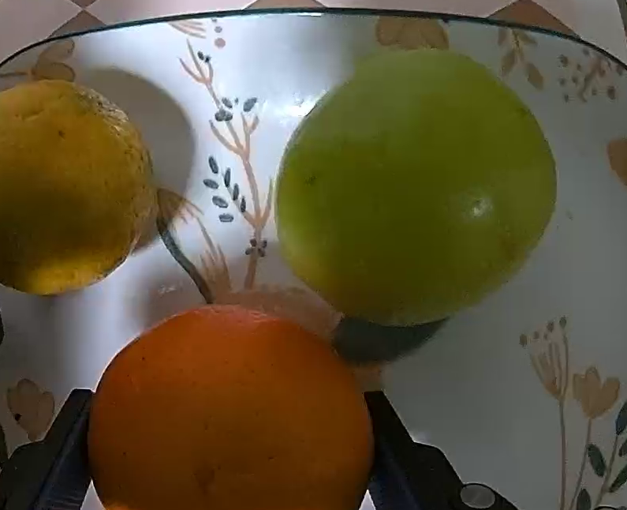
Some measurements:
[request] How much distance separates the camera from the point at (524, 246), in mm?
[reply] I'd estimate 89 millimeters.
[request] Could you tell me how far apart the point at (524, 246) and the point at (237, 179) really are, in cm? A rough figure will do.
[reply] roughly 8 centimeters
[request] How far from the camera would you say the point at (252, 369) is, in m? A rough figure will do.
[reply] 0.09 meters, roughly.
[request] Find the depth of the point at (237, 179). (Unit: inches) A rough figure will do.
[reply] Around 5 inches.
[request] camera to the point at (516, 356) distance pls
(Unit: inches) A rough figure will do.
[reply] Somewhere near 5 inches.
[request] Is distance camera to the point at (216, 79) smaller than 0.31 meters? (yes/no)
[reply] yes
